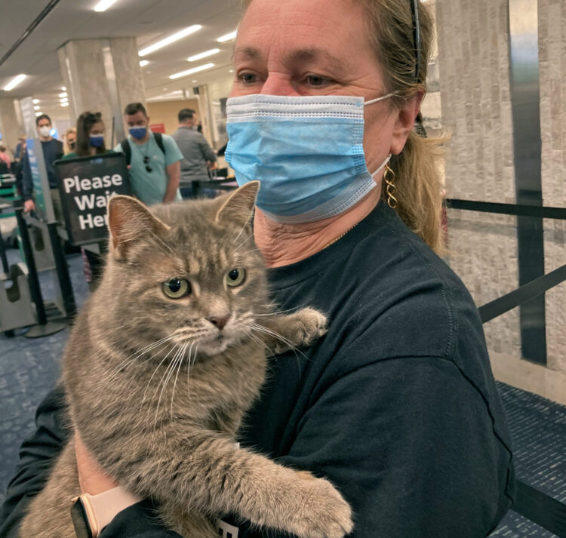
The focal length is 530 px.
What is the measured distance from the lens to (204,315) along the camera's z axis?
1215mm

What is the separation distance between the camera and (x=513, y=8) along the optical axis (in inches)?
112

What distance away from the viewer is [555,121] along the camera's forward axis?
2814 millimetres

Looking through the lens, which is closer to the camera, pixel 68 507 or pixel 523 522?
pixel 68 507

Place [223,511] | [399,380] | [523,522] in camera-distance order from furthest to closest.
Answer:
[523,522] > [223,511] > [399,380]

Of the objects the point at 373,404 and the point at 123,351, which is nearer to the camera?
the point at 373,404

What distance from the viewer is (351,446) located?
97 centimetres

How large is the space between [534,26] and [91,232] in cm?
353

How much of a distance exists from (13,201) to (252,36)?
5.70 m

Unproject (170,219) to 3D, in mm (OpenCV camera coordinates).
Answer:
(-285, -127, 1358)

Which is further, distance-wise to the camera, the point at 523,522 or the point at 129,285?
the point at 523,522

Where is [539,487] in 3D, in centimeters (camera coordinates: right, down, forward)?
(124, 106, 259)

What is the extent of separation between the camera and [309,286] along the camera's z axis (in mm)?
1303

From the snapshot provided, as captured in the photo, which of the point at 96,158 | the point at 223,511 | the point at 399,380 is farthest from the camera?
the point at 96,158

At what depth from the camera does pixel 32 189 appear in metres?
7.52

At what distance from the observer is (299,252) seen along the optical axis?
1.43 meters

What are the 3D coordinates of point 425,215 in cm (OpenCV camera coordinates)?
(40, -15, 152)

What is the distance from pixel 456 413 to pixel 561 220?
94.6 inches

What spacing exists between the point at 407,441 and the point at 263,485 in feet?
1.17

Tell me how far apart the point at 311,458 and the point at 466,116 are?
2842 millimetres

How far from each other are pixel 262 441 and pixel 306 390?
22cm

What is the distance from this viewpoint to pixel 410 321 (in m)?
0.99

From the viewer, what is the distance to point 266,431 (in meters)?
1.24
